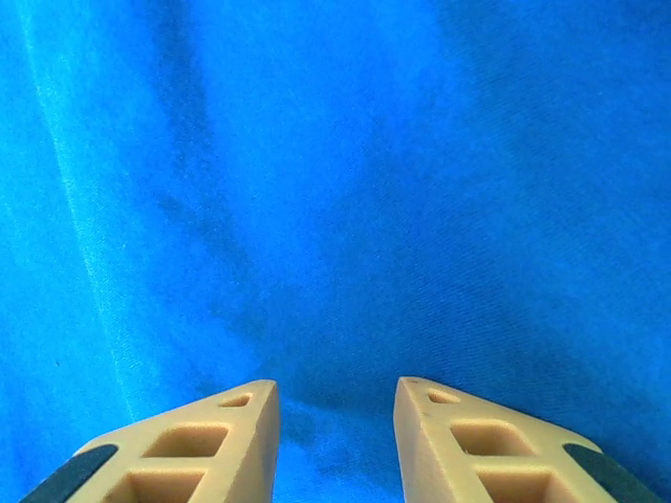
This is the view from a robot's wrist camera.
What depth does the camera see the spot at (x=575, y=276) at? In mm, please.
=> approximately 74 millimeters
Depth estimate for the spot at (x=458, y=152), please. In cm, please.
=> approximately 7.9 centimeters
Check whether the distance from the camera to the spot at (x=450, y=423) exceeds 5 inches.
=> no
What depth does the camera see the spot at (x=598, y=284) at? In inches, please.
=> approximately 2.9 inches
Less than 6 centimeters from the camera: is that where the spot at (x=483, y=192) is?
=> no
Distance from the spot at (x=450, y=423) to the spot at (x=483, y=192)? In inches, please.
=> approximately 1.7 inches
